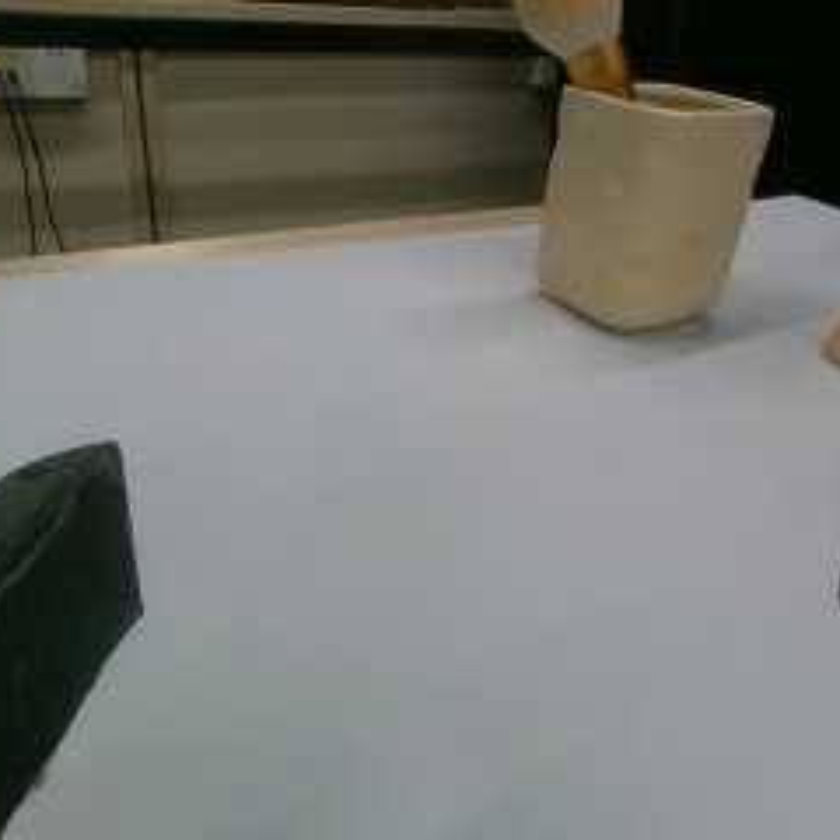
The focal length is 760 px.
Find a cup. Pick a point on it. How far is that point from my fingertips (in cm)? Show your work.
Where the fingertips would meet: at (478, 471), depth ≈ 11.4 cm
Cup: at (656, 155), depth ≈ 33.6 cm
Forward = object depth - fingertip depth = 33.6 - 11.4 = 22.2 cm
Right of the fingertips ≈ 9.8 cm
Down from the fingertips ≈ -12.5 cm
Total distance = √(forward² + right² + down²) = √(22.2² + 9.8² + (-12.5)²) = 27.3 cm
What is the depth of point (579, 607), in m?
0.221
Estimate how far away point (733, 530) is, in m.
0.256
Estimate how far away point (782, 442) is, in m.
0.306
